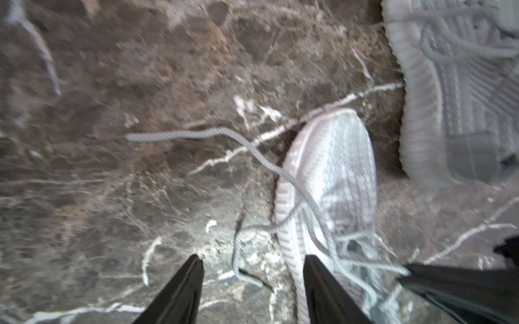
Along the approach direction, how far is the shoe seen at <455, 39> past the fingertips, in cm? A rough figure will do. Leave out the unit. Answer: 11
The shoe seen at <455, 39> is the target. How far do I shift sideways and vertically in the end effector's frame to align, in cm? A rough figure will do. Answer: 16 right / 10 up
